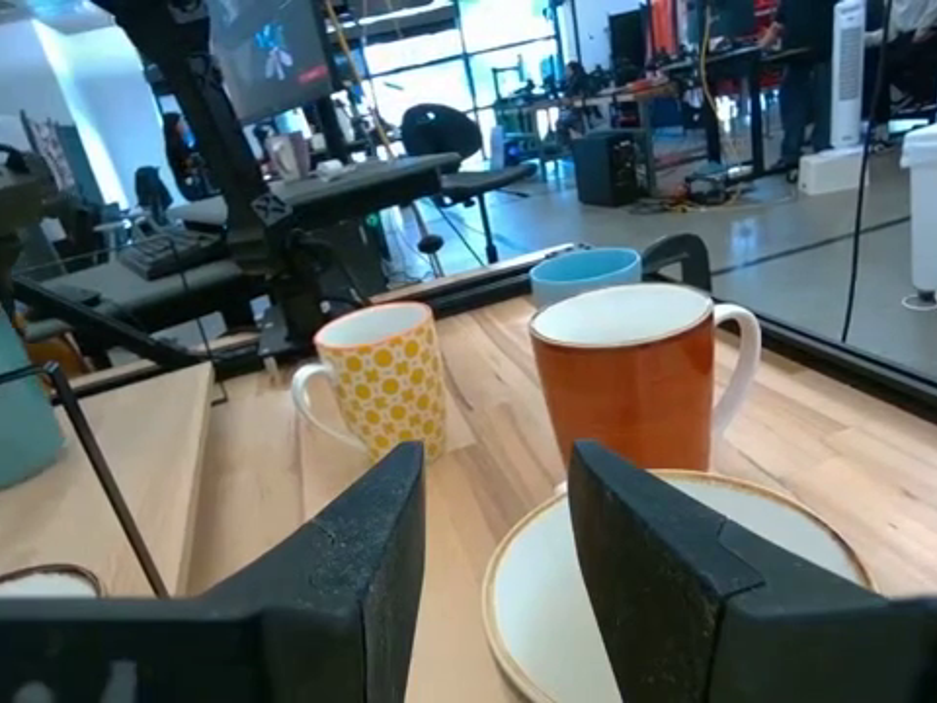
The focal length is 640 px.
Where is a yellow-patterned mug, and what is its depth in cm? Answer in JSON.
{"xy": [377, 344], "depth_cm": 41.5}
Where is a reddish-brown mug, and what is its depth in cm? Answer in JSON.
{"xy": [625, 334], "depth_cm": 31.1}
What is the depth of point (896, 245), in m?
3.075
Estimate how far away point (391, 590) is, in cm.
7.1
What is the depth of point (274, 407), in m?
0.629
